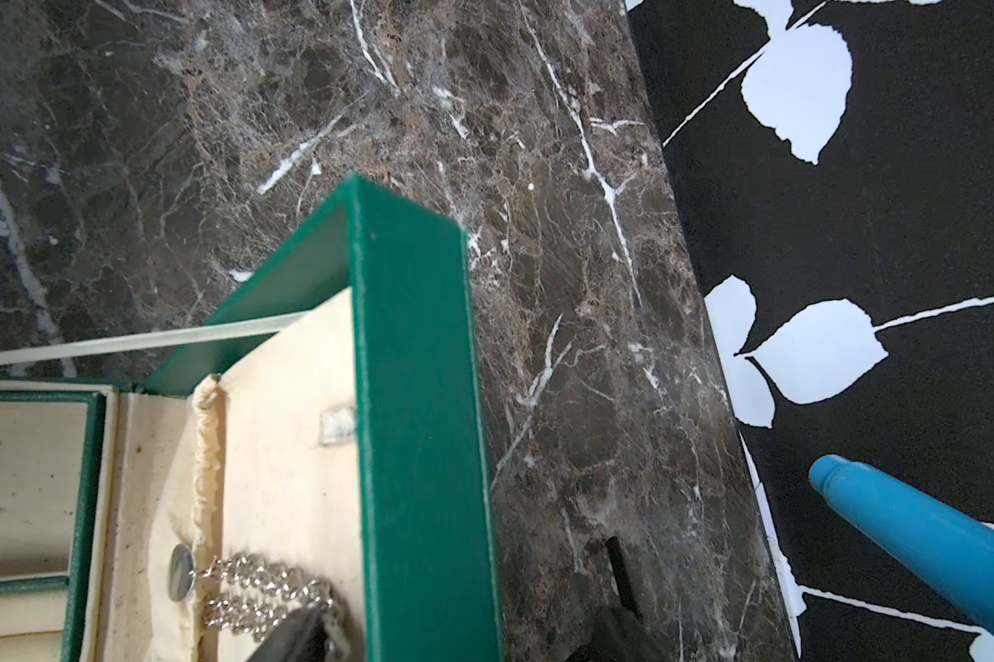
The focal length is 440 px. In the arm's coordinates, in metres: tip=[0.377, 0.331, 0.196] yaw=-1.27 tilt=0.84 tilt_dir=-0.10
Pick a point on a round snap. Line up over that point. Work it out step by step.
Round snap: pixel (181, 574)
Where the gripper would land: (455, 623)
Gap right in the image ≈ -0.064 m
Gap up in the image ≈ 0.002 m
Image right, in the arm's axes = (cos(yaw), sin(yaw)) = (cos(-1.27), sin(-1.27)) = (0.296, -0.955)
Image up, in the arm's axes = (-sin(yaw), cos(yaw)) = (0.955, 0.296)
Move = gap right × image right + gap up × image up = -0.064 × (0.296, -0.955) + 0.002 × (0.955, 0.296) = (-0.017, 0.062) m
Goal = tip + move = (0.377, 0.331) + (-0.017, 0.062) = (0.360, 0.393) m
Distance to move = √((-0.017)² + 0.062²) = 0.064 m
Lined up to begin with (within 0.02 m)? 0.064 ≥ 0.02, so no
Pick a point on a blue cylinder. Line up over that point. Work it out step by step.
Blue cylinder: pixel (946, 566)
Where the gripper would land: (455, 623)
Gap right in the image ≈ 0.219 m
Gap up in the image ≈ 0.004 m
Image right, in the arm's axes = (cos(yaw), sin(yaw)) = (cos(-1.27), sin(-1.27)) = (0.296, -0.955)
Image up, in the arm's axes = (-sin(yaw), cos(yaw)) = (0.955, 0.296)
Move = gap right × image right + gap up × image up = 0.219 × (0.296, -0.955) + 0.004 × (0.955, 0.296) = (0.069, -0.208) m
Goal = tip + move = (0.377, 0.331) + (0.069, -0.208) = (0.446, 0.123) m
Distance to move = √(0.069² + (-0.208)²) = 0.219 m
Lined up to begin with (within 0.02 m)? 0.219 ≥ 0.02, so no
